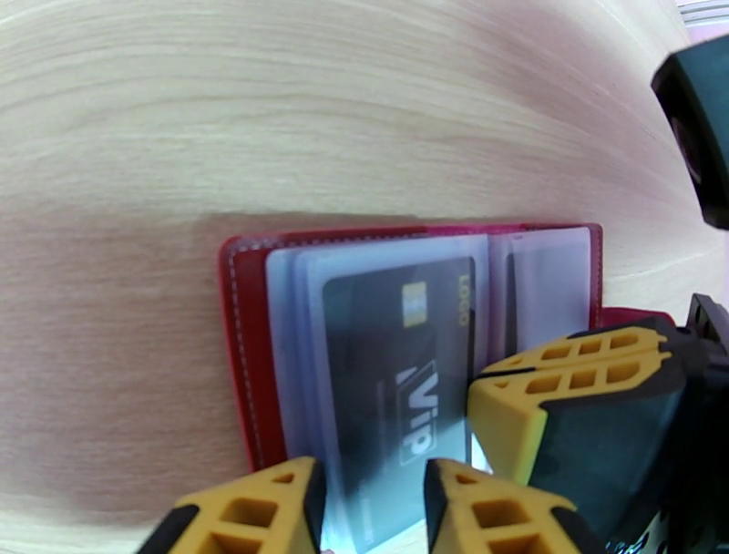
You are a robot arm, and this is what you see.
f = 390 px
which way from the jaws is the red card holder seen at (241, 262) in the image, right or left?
Left.

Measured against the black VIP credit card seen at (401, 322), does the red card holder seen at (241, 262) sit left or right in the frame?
Left.

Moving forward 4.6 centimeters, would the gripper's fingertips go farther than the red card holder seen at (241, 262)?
Yep.

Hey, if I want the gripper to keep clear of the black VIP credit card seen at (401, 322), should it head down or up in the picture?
Down.

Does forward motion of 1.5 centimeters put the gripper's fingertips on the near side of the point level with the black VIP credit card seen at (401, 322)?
Yep.

